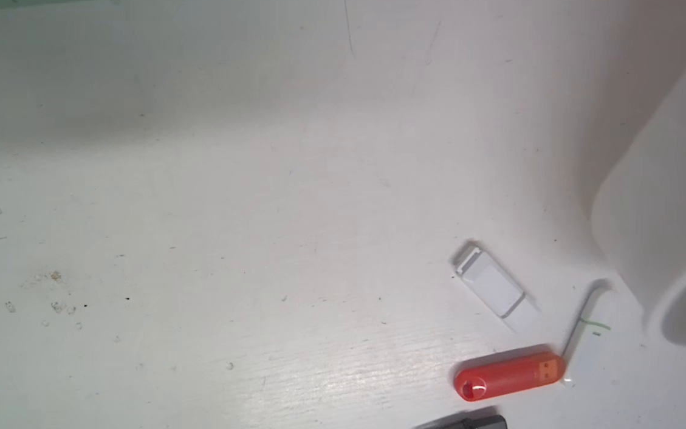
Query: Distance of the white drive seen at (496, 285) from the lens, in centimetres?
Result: 23.3
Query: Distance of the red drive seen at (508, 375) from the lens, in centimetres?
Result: 23.8
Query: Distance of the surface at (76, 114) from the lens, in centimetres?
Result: 18.1
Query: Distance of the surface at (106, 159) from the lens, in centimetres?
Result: 18.5
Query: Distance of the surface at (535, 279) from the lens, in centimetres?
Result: 24.3
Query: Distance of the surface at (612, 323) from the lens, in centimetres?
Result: 25.7
